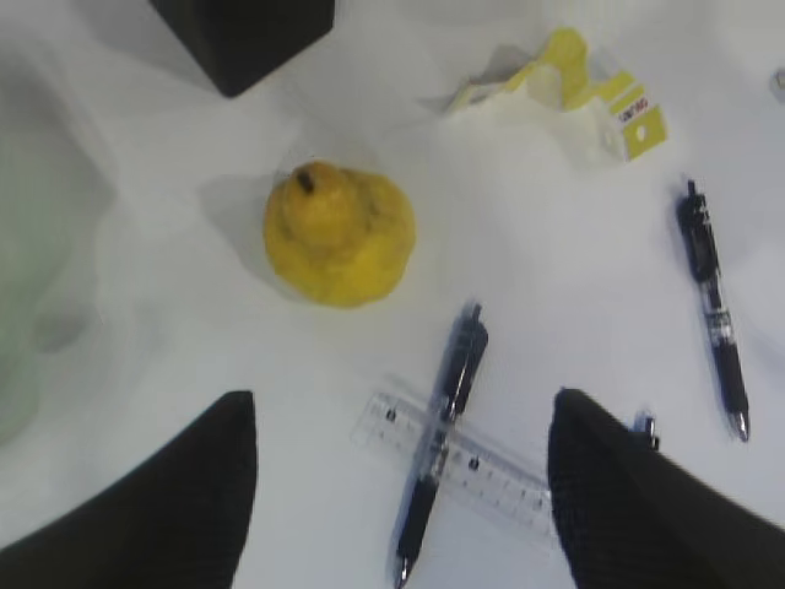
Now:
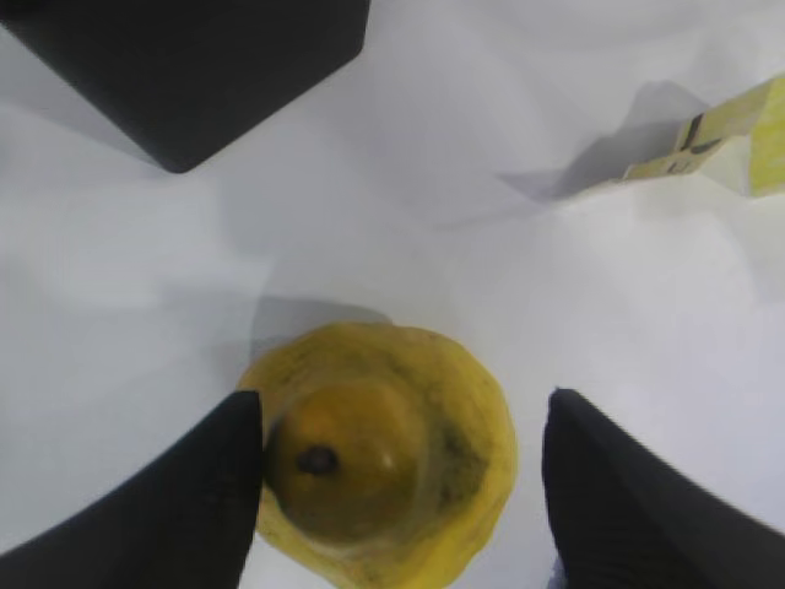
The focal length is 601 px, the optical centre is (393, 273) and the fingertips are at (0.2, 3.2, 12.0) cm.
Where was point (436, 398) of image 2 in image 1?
[366, 189]
